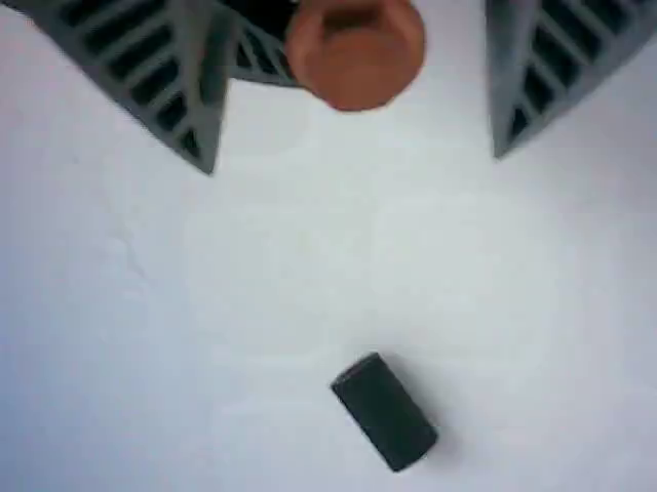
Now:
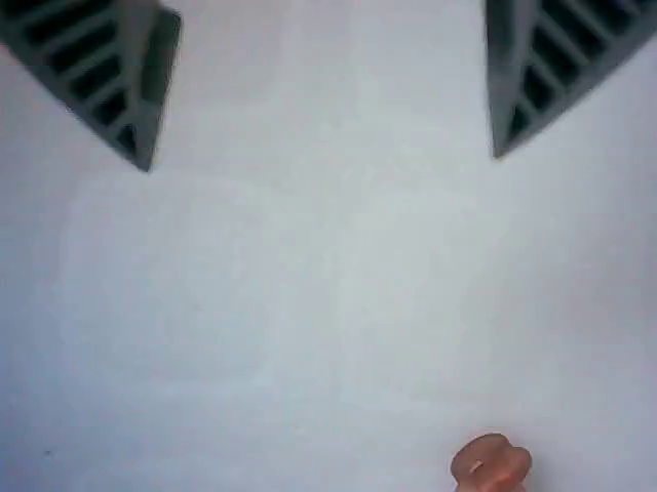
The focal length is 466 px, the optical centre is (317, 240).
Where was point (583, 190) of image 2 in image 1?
[336, 286]
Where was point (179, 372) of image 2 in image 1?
out of view
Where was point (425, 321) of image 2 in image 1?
[188, 424]
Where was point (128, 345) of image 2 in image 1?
out of view
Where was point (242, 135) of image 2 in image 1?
out of view
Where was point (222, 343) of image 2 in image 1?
out of view
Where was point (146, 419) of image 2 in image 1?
out of view
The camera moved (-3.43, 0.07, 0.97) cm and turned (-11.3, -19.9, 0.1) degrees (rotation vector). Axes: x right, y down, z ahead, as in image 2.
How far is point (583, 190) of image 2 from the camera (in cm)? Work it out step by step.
Match in image 1: (336, 286)
Lens distortion: small
With the camera's turn undone = (336, 286) rotated by (11.3, 19.9, -0.1) degrees = (508, 193)
Disparity in x = 508 - 583 = -75 px
Pixels from centre = 508 - 317 = 191 px
Depth = (focal length * move right - pixels from centre * move ahead) / disparity = (466 * (-3.43) - 191 * 0.97) / (-75) = (-1598.38 - 185.27) / (-75) = -1783.65 / (-75) = 23.8 cm
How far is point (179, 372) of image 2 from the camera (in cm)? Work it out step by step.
Match in image 1: out of view, so can't triangulate
Depth by eye ~ 23.8 cm
